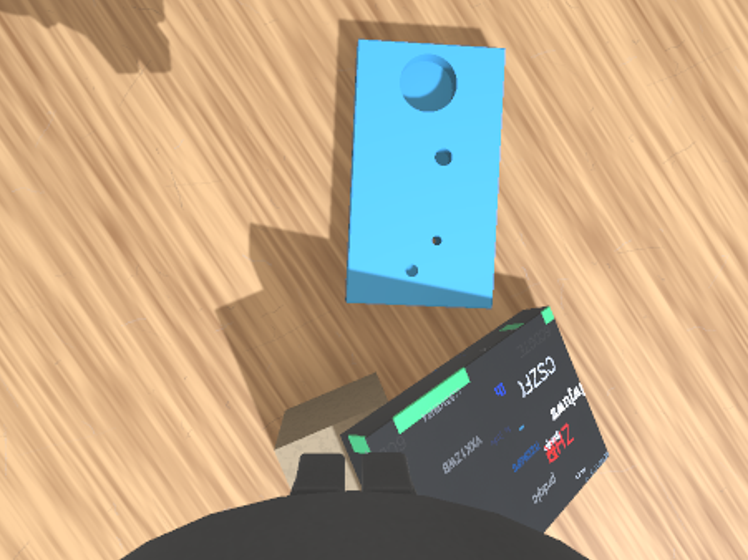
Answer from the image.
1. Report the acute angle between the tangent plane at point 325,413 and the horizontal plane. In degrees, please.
90
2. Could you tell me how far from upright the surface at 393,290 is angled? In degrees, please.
90
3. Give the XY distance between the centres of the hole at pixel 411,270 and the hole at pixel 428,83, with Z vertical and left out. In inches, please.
3.7
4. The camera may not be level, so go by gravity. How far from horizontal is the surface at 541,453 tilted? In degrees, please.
34
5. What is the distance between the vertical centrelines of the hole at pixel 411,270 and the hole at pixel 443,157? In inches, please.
2.3
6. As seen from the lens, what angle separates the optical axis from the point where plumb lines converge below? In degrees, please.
6
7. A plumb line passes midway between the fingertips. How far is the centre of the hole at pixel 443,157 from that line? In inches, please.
4.5
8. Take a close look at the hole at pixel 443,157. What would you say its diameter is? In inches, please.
0.3
